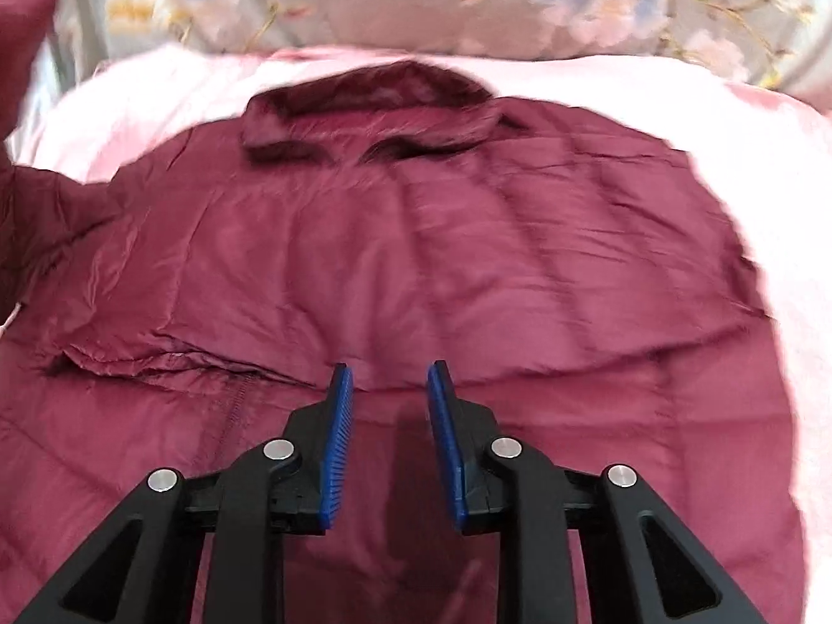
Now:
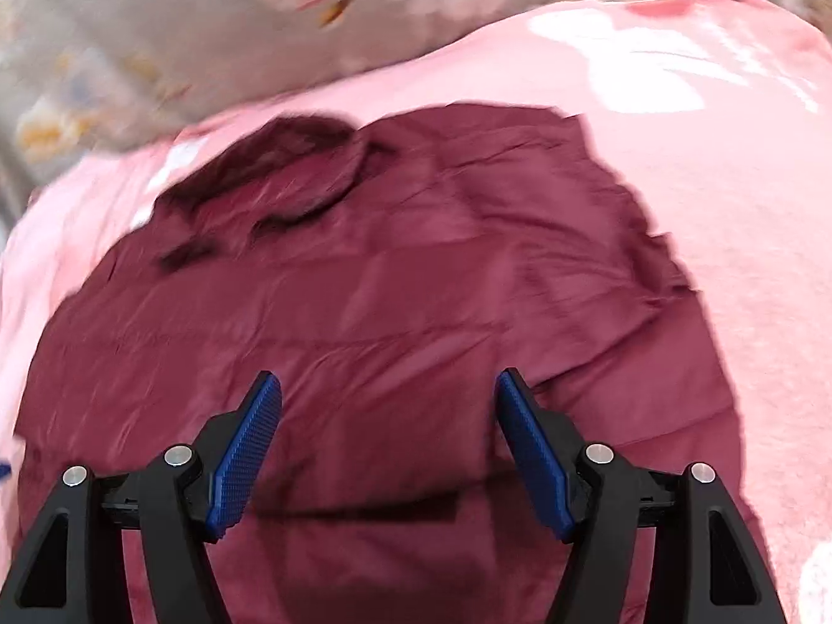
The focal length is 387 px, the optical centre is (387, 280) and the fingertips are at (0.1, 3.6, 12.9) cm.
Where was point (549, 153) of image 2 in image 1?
[673, 170]
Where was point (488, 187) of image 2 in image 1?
[622, 180]
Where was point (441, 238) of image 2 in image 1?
[575, 207]
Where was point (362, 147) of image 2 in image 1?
[497, 112]
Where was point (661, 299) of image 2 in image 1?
[749, 314]
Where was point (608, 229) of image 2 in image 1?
[714, 245]
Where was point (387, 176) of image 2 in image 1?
[522, 143]
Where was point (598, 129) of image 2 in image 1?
[699, 172]
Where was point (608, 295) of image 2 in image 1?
[711, 296]
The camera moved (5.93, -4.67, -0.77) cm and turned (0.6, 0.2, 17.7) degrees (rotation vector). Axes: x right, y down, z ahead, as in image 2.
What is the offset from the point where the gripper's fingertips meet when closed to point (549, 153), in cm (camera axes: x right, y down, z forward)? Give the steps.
Match in image 1: (673, 170)
Lens distortion: too large to triangulate
Estimated depth ≈ 19.6 cm
Right of the camera ≈ 9.1 cm
Down from the camera ≈ -7.2 cm
From the fingertips = (right, down, depth) − fingertips = (9.1, -7.2, 19.6) − (0.1, 3.6, 12.9) = (9.0, -10.8, 6.7) cm
If I closed now, would that point be between the fingertips? no
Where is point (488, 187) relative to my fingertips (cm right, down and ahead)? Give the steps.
Match in image 1: (622, 180)
Lens distortion: too large to triangulate
Estimated depth ≈ 20.2 cm
Right of the camera ≈ 5.5 cm
Down from the camera ≈ -5.1 cm
From the fingertips = (right, down, depth) − fingertips = (5.5, -5.1, 20.2) − (0.1, 3.6, 12.9) = (5.4, -8.7, 7.3) cm
If I closed now, would that point be between the fingertips? no
